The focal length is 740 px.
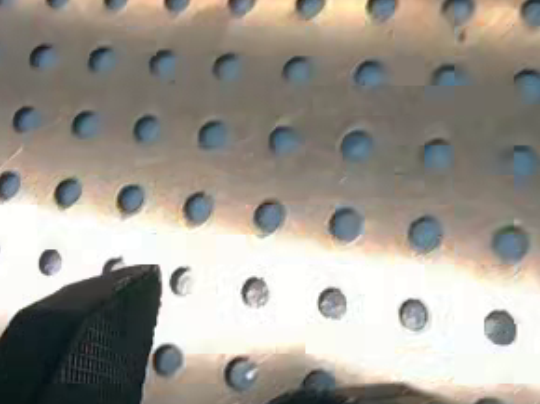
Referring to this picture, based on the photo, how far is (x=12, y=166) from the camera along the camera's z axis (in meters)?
0.18

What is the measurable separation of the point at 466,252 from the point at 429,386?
0.03 m

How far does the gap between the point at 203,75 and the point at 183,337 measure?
0.06 m

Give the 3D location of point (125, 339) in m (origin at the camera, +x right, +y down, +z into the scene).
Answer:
(-0.018, 0.017, 0.092)

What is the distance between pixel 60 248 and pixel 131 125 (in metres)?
0.03

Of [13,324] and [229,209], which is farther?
[229,209]

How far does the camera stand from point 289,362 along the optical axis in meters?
0.15

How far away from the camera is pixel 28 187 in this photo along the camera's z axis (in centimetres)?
17.7

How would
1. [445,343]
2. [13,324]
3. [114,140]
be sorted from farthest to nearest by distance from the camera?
[114,140]
[445,343]
[13,324]

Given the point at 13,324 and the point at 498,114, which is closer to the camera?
the point at 13,324

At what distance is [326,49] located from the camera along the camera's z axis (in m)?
0.16

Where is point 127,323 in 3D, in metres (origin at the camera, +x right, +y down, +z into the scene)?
(-0.017, 0.015, 0.092)

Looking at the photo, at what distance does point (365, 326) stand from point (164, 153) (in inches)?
2.36

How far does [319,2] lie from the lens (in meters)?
0.17

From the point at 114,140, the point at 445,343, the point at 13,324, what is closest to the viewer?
the point at 13,324

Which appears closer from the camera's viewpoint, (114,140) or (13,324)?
(13,324)

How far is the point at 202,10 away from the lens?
0.578ft

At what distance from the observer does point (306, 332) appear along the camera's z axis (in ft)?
0.49

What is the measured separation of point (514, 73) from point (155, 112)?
80 mm

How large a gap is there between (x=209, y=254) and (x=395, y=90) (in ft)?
0.17

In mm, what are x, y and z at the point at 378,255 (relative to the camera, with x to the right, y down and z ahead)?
(22, 11, 149)

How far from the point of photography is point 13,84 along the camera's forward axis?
18.7 centimetres

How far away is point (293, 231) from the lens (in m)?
0.15
